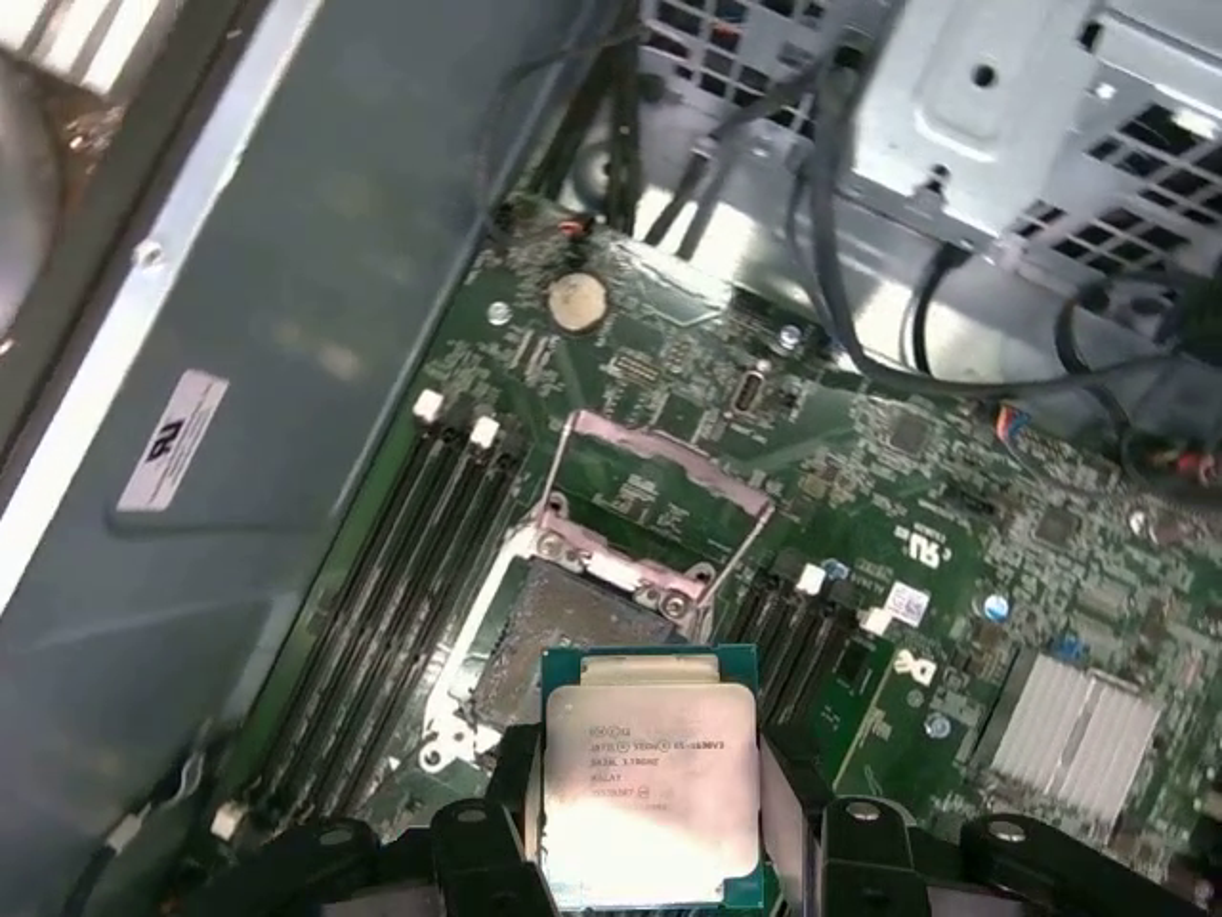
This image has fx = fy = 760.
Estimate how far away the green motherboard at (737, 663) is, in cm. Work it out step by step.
Physical span ≈ 29.8 cm
Endpoints: (360, 490), (1168, 862)
Span in pixels = √((1168 - 360)² + (862 - 490)²) = 890 px
Depth = focal length · physical span / span in pixels = 760 · 29.8 / 890 = 25.4 cm
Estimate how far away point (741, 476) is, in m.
0.259
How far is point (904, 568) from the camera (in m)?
0.257
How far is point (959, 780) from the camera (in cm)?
25.1
